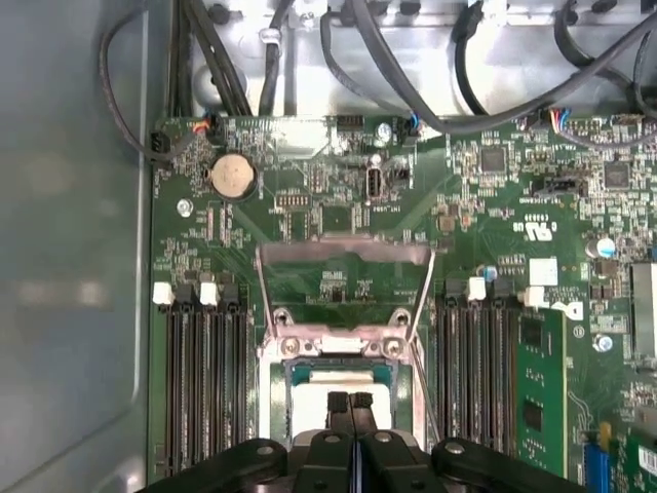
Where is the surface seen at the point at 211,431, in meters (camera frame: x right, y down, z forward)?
(-0.053, 0.084, 0.187)

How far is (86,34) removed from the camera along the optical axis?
148mm

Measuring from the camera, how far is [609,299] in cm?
18.7

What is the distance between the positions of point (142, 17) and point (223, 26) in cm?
4.5

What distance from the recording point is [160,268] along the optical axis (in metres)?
0.193

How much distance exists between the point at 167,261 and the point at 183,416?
72 mm

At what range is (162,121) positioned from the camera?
0.196 m

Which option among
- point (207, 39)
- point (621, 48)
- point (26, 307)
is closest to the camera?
point (26, 307)

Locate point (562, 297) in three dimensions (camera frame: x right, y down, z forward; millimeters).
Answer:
(110, 22, 189)

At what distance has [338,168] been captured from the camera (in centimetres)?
19.4

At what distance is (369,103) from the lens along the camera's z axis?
208mm

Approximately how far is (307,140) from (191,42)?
0.086 m

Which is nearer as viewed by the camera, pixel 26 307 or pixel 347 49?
pixel 26 307

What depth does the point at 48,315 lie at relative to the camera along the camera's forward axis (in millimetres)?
128

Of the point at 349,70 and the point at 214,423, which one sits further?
the point at 349,70

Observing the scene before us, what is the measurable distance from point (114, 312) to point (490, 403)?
0.169 meters

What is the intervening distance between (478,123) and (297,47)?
4.00 inches

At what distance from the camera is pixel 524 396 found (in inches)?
6.85

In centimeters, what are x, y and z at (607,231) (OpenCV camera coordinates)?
(13.2, -0.9, 19.0)

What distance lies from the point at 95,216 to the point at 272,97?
107 mm

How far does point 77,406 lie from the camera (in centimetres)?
14.2

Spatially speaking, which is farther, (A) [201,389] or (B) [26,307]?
(A) [201,389]

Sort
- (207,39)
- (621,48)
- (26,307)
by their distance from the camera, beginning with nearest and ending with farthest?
1. (26,307)
2. (621,48)
3. (207,39)
